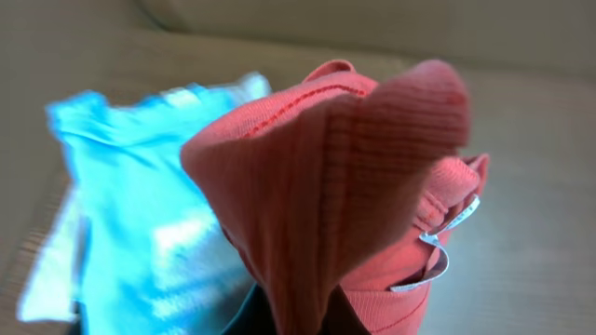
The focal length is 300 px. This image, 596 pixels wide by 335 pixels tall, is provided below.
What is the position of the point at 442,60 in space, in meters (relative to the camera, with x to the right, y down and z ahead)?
(0.213, -0.160, 0.445)

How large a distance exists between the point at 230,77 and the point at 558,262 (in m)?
0.519

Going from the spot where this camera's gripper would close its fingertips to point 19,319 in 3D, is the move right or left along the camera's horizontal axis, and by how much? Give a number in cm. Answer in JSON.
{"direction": "left", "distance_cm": 37.2}

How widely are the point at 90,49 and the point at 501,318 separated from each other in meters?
0.682

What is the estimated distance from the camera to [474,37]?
15.45 inches

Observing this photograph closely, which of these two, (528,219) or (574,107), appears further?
(574,107)

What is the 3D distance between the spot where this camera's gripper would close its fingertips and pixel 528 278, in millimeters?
386

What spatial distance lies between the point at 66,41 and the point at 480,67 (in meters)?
0.610

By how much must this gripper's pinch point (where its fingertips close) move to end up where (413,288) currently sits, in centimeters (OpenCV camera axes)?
(8.0, 5.0, 11.5)

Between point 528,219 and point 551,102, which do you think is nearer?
point 528,219

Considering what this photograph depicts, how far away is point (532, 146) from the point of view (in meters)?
0.406

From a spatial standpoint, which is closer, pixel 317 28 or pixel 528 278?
pixel 528 278

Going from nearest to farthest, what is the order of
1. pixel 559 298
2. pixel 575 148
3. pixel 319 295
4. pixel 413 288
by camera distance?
pixel 319 295 < pixel 413 288 < pixel 559 298 < pixel 575 148

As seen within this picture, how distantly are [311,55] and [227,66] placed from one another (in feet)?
0.469

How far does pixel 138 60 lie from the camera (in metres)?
0.542

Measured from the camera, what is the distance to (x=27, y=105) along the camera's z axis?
405mm

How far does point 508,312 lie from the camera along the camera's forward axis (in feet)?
1.127

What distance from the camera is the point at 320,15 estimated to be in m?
0.430

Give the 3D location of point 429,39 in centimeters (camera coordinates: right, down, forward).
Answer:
(18.1, -17.8, 41.5)

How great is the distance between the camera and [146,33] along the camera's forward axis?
56.2cm

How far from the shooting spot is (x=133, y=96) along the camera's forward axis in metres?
0.513

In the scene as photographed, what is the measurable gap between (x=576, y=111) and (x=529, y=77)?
0.247ft

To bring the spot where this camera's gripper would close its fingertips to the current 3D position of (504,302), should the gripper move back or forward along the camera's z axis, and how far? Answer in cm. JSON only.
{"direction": "forward", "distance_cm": 25.2}

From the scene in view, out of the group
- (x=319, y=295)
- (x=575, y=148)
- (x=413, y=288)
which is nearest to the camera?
(x=319, y=295)

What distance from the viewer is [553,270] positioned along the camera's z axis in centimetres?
35.3

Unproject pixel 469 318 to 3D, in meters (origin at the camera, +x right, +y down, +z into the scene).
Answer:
(0.197, 0.174, 0.346)

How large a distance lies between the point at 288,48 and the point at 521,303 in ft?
1.578
